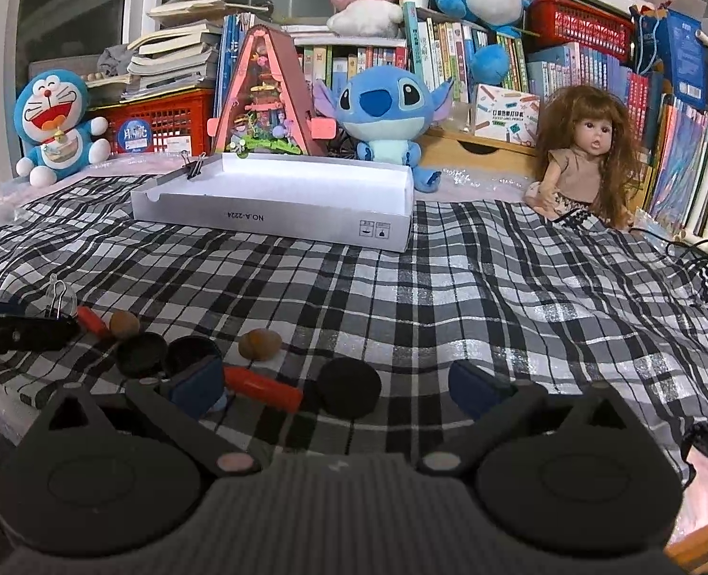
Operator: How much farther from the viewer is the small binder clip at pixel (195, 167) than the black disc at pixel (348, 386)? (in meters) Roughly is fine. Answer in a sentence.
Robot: My estimate is 0.27 metres.
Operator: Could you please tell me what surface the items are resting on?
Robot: They are resting on a black and white checkered cloth.
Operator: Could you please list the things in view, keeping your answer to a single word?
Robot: Toys
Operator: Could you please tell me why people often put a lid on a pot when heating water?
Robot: A lid keeps the heat in, so the water boils faster.
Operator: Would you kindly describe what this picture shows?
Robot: A gripper faces a checkered cloth with small red, brown and black items and a shallow white box on it, with soft toys, a doll and shelves of books behind.
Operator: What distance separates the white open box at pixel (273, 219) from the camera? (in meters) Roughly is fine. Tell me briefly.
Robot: Close to 0.32 metres.
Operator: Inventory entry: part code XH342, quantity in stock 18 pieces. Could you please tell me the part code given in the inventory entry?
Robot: Part code XH342
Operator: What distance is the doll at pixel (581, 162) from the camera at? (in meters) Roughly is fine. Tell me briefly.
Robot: Close to 0.45 metres.
